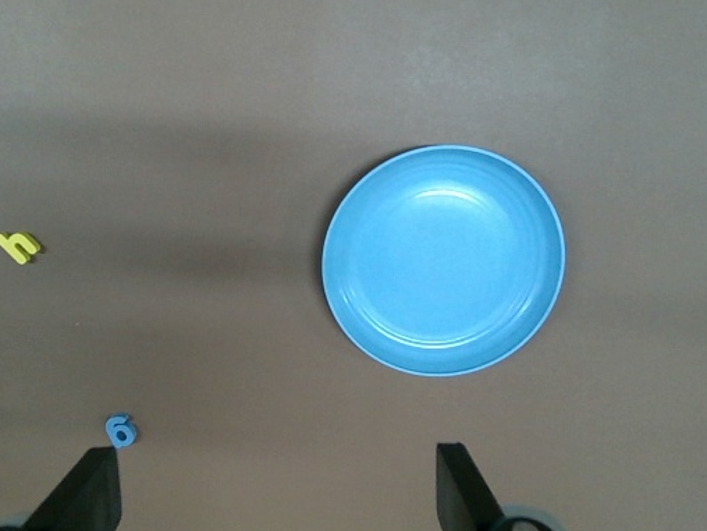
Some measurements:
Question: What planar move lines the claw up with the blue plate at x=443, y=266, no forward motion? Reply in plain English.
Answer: I'd say 123 millimeters right and 16 millimeters up.

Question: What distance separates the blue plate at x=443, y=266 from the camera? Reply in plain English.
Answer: I'd estimate 460 millimeters.

